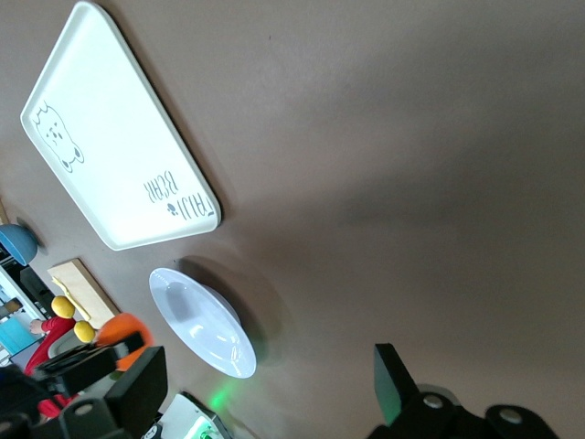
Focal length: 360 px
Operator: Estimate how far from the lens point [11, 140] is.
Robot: Somewhere near 70.1 cm.
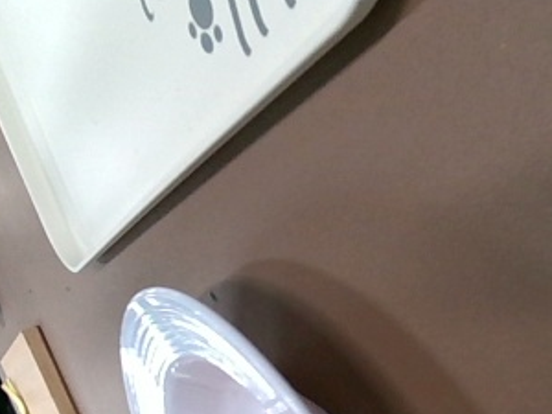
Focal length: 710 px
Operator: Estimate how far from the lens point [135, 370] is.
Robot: Somewhere near 31.3 cm.
